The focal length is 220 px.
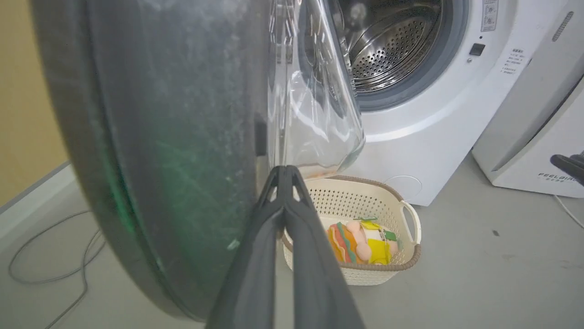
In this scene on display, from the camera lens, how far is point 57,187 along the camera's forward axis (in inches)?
27.05

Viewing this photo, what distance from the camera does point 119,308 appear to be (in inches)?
18.45

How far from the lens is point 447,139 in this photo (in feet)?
1.737

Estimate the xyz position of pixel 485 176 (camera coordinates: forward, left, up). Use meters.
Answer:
(0.847, -0.778, -0.069)

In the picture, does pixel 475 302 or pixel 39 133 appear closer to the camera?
pixel 475 302

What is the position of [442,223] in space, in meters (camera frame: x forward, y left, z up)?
(0.676, -0.478, -0.199)

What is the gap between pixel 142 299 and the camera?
48.5cm

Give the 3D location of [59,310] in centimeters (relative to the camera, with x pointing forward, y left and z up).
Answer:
(45.4, 50.6, -33.4)

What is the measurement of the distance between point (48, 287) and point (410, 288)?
86.3 cm

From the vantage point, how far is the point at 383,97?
0.518 m

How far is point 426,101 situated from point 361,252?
37.3 centimetres

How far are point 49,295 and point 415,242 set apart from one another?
0.828 metres

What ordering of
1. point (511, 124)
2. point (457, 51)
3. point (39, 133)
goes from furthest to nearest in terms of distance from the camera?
point (511, 124), point (39, 133), point (457, 51)

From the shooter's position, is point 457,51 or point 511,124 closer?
point 457,51

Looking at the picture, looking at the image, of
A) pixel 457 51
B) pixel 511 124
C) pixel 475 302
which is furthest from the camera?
pixel 511 124

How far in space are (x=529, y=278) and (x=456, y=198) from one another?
28.3cm

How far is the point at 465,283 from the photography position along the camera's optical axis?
537 mm

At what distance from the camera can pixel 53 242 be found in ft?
1.880

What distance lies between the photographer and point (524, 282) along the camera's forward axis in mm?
538

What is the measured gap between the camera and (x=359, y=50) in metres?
0.732

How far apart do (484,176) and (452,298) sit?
579 mm

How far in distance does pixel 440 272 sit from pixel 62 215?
1.083 m

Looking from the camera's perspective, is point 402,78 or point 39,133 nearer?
point 402,78
